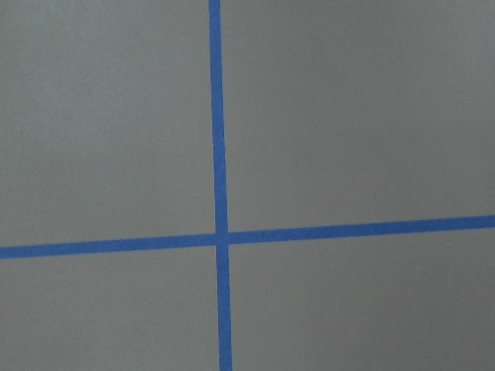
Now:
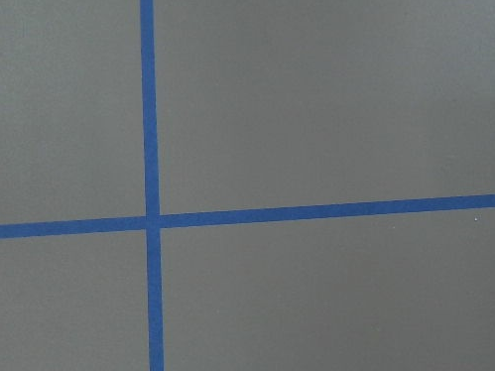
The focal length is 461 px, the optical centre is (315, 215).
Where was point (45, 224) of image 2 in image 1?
[127, 240]
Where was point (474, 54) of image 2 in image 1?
out of view
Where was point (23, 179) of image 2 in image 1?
[108, 200]
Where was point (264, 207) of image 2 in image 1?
[323, 225]
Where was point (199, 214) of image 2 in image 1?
[264, 232]
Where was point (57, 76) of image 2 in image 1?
[137, 107]
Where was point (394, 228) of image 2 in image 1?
[448, 245]
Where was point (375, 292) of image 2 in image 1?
[430, 306]
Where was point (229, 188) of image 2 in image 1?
[291, 207]
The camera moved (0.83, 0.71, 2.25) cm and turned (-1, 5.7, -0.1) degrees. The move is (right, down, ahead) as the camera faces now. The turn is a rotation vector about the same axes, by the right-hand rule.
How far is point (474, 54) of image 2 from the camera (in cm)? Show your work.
Same point in image 1: out of view, so can't triangulate
Depth by eye ≈ 37.0 cm
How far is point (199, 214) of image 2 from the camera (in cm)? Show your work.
Same point in image 1: (264, 232)
Lens distortion: small
Without the rotation = (264, 232) rotated by (1, -5.7, 0.1) degrees = (217, 224)
Shift in x = 217 - 199 = 18 px
Pixels from centre = 217 - 315 = -98 px
Depth = (focal length · move right - pixels from centre · move ahead) / shift = (461 · 0.83 - (-98) · 2.25) / 18 = (382.63 - (-220.5)) / 18 = 603.13 / 18 = 33.5 cm
